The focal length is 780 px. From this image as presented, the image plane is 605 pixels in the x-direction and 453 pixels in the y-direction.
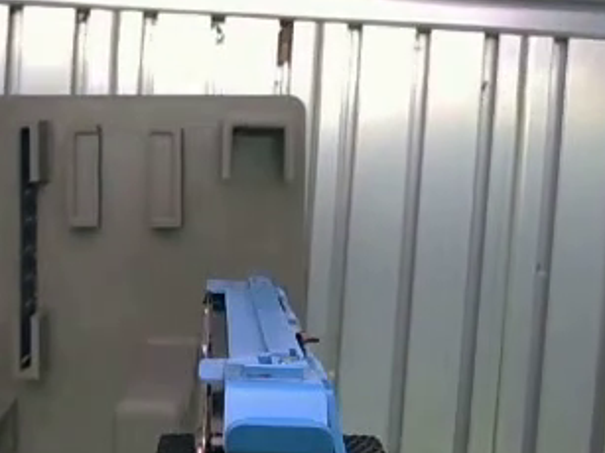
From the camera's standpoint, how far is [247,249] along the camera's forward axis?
453mm

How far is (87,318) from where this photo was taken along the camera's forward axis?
449 mm

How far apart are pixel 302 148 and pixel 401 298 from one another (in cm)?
10.6

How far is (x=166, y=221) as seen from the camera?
43.9cm

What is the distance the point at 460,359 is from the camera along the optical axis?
0.480 meters

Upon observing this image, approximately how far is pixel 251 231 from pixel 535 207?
0.167 metres

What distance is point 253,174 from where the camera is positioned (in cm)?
44.9

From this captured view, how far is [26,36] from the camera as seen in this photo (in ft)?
1.442

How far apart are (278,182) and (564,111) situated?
173 mm

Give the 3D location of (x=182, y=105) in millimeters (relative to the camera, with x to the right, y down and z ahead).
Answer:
(-70, -70, 444)

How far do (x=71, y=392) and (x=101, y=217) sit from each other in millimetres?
106

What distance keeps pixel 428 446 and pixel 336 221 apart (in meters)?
0.144

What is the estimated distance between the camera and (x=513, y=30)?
0.465 m

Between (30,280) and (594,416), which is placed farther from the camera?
(594,416)

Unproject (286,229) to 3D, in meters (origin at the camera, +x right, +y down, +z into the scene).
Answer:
(-0.010, 0.001, 0.455)

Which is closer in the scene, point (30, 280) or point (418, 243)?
point (30, 280)

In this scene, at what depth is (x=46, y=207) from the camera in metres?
0.440

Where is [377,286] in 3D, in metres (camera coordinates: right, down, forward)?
(0.043, 0.035, 0.471)

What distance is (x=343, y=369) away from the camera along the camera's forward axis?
47.4 centimetres

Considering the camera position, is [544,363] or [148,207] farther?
[544,363]

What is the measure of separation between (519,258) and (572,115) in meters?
0.090
